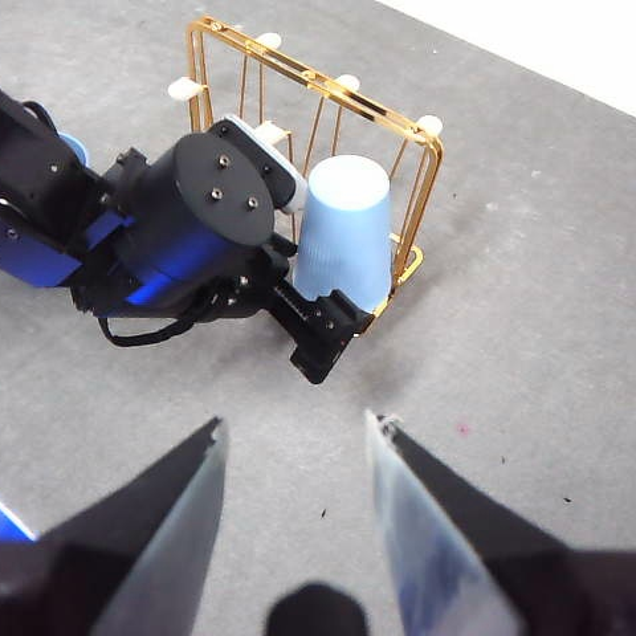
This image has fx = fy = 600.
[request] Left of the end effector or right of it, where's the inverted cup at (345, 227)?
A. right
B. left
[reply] A
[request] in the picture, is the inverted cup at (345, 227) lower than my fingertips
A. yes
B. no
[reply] B
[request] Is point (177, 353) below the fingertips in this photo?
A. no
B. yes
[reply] A
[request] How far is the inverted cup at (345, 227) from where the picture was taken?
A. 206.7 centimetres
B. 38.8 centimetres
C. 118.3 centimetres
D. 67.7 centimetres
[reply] B
